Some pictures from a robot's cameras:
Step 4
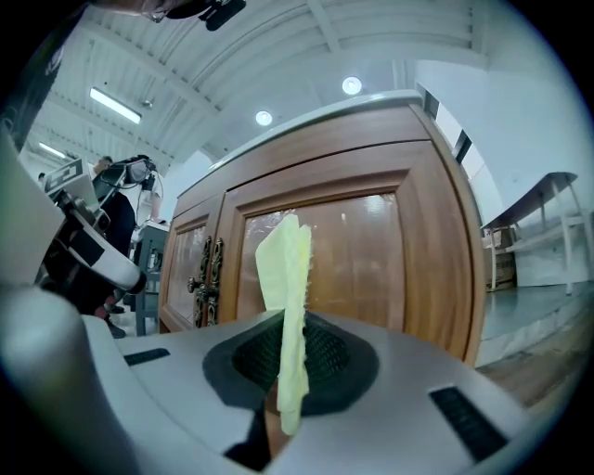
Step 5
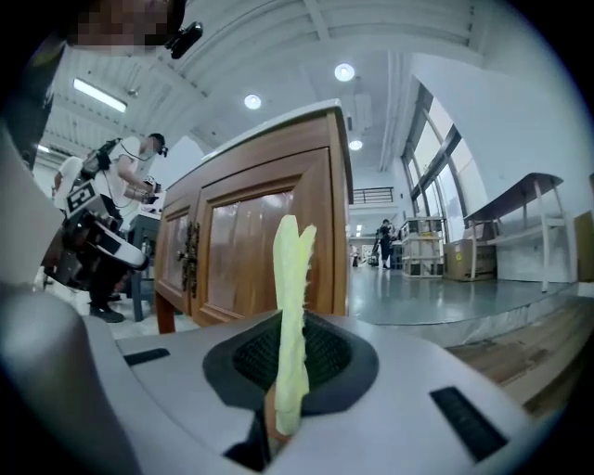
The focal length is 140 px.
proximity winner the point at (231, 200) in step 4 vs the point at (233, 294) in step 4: point at (233, 294) in step 4
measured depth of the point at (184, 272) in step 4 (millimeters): 234
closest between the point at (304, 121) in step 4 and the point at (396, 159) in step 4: point at (396, 159) in step 4
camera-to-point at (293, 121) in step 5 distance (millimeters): 187
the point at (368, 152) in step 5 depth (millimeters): 5031
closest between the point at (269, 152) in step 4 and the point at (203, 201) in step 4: point at (269, 152) in step 4
